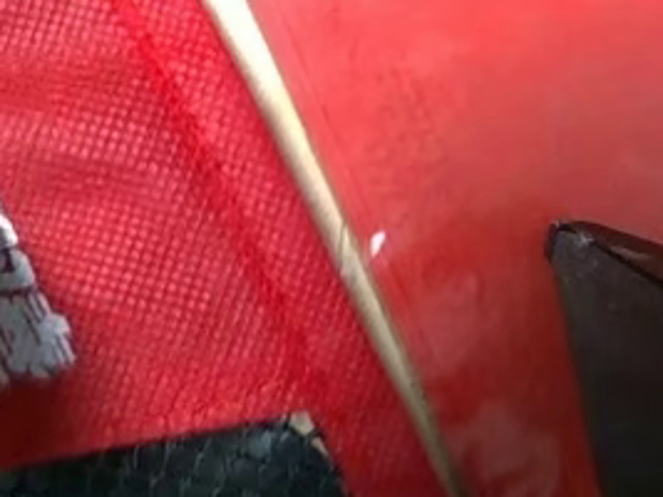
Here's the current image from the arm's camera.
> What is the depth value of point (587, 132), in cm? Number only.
13.2
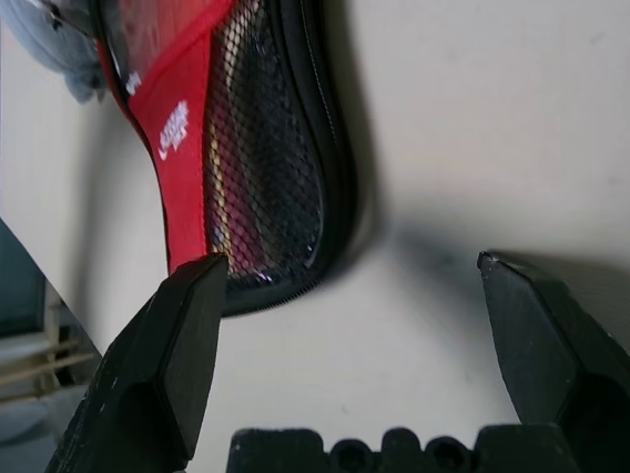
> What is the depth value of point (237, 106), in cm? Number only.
17.2
